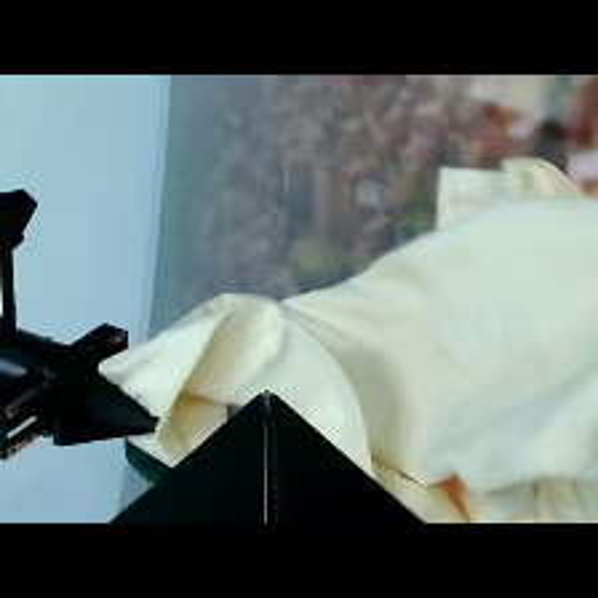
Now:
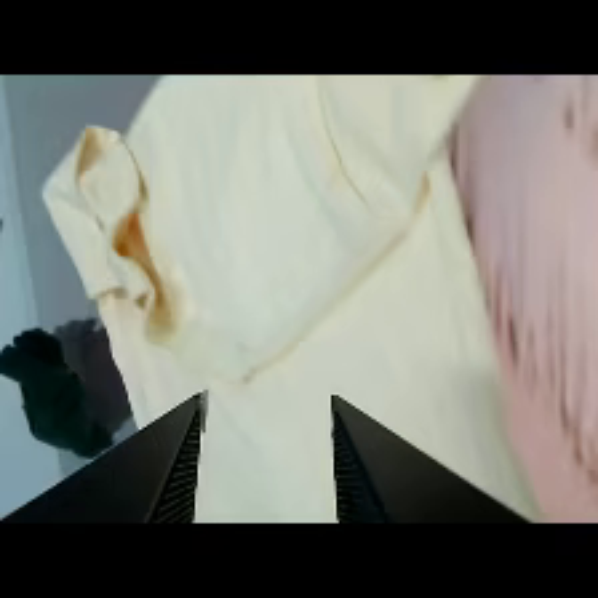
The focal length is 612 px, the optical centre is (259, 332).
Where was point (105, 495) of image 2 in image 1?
on the gripper
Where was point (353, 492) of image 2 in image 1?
on the gripper
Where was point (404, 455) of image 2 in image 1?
on the gripper
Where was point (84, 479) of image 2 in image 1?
on the gripper
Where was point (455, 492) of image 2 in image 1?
on the gripper
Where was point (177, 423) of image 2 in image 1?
on the gripper
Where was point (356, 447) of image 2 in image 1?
on the gripper
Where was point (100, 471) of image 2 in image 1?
on the gripper
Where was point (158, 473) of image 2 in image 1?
on the gripper
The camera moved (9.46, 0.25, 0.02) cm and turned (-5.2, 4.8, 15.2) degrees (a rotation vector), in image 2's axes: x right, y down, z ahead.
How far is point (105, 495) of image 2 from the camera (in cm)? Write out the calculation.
Same point in image 1: it moves with the camera, so can't triangulate
Depth ≈ 10.7 cm
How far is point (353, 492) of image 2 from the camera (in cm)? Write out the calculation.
Same point in image 1: it moves with the camera, so can't triangulate
Depth ≈ 13.9 cm
